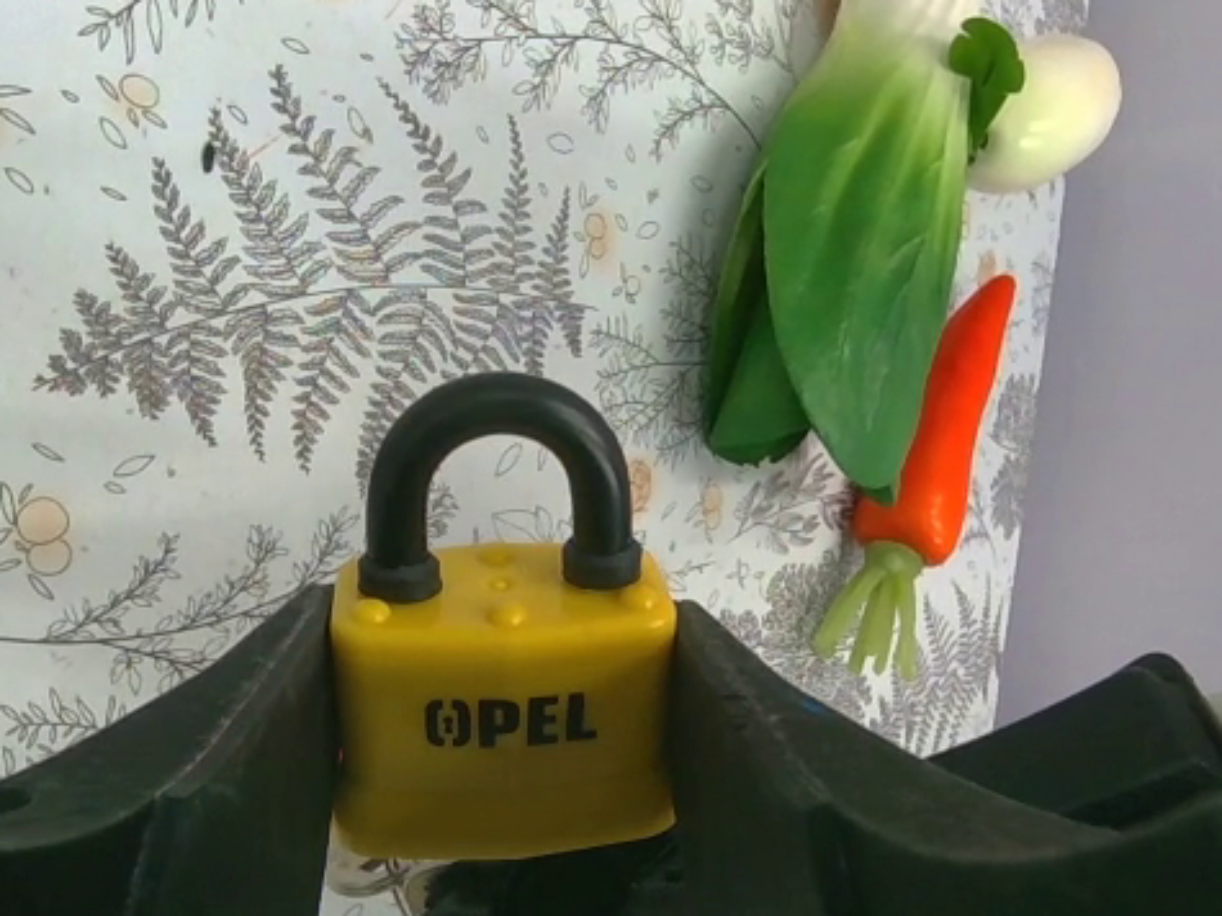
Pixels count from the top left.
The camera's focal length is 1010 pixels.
Query: Edge to edge, how wide is the padlock? Tell me briefly.
Result: The true width of the padlock is 4.2 cm.
Query: What's the distance from my viewpoint to the padlock? Use a full sentence.
Result: The camera sees the padlock at a depth of 12.2 cm.
Query: Of the black shackle and the toy carrot, which one is farther from the camera? Use a full sentence.
Result: As for the toy carrot and the black shackle, the farther away is the toy carrot.
